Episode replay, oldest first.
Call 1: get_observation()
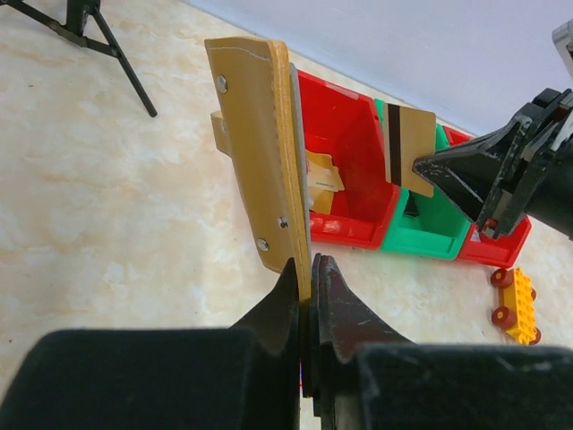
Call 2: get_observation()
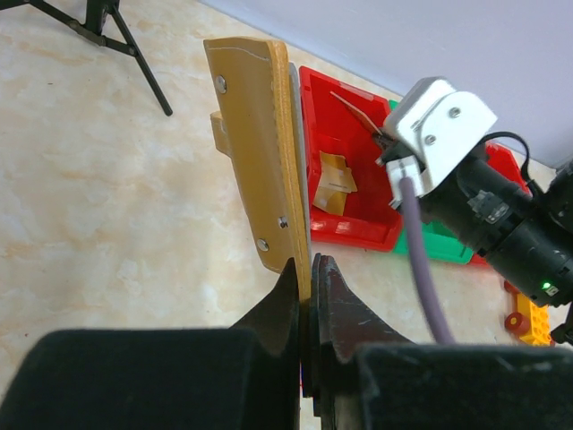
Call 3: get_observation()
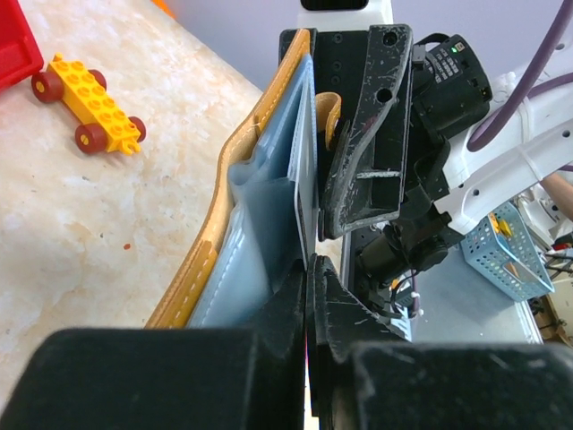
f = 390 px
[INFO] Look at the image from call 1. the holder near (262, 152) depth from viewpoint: 10.5cm.
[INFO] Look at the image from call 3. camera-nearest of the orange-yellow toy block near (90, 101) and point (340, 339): Point (340, 339).
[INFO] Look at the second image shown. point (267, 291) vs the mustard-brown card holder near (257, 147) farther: Point (267, 291).
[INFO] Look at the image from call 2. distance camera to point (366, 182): 45.5cm.
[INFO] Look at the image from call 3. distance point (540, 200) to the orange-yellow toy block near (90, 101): 143.7cm.
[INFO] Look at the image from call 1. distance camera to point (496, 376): 3.0cm.
